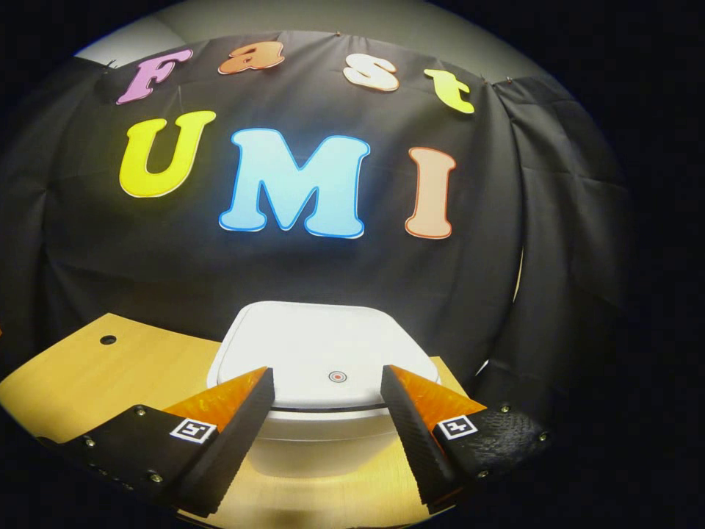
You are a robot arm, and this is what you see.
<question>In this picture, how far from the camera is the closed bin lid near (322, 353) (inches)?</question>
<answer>~7.3 in.</answer>
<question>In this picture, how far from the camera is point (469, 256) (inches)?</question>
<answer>~26.3 in.</answer>
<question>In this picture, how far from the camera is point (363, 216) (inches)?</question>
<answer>~22.2 in.</answer>
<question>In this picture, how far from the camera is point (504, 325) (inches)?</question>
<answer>~27.6 in.</answer>
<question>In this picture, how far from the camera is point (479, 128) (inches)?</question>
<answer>~23.6 in.</answer>
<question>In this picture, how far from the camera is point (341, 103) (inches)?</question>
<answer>~19.3 in.</answer>
